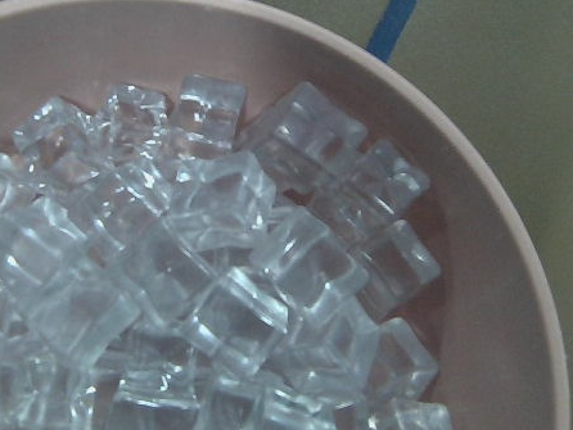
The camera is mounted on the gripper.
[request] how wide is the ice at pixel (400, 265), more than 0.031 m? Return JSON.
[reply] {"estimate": false}
